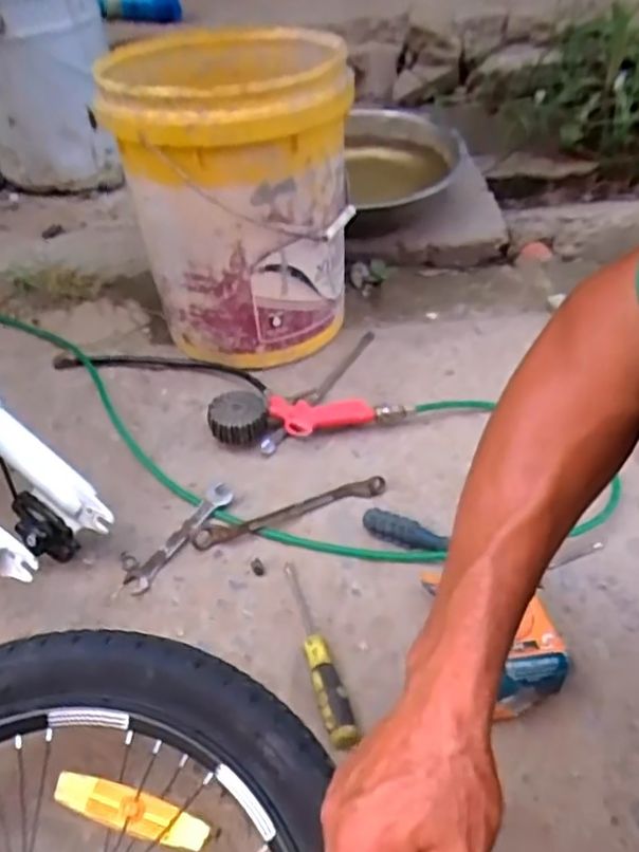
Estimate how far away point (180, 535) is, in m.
0.762
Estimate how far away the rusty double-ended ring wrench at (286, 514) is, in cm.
77.8
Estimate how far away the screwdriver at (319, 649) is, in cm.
64.9
